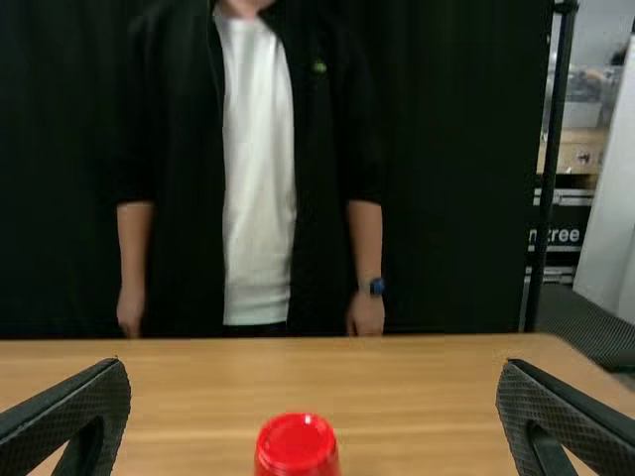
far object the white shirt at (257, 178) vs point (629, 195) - Point (629, 195)
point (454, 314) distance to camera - 911 mm
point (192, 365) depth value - 604 mm
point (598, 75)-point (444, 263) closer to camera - Point (444, 263)
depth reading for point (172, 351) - 644 mm
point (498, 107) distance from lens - 808 mm
